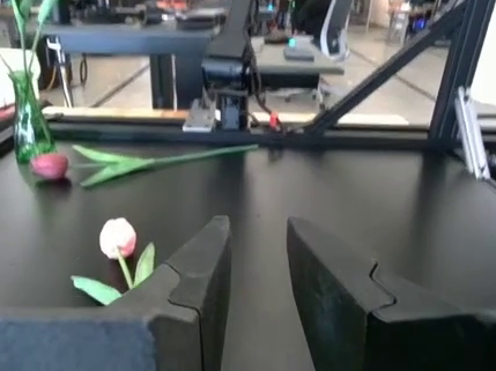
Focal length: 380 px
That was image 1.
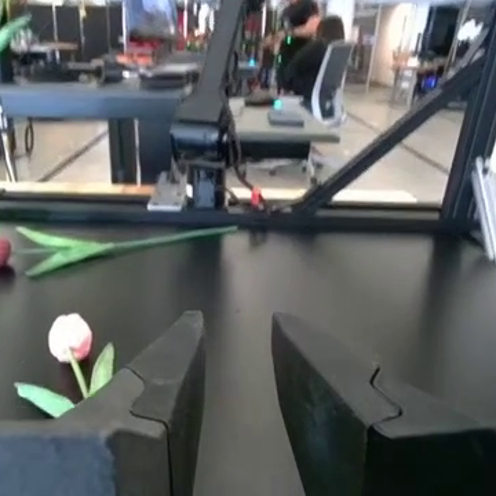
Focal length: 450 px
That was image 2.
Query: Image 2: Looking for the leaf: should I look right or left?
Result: left
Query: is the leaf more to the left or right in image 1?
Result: left
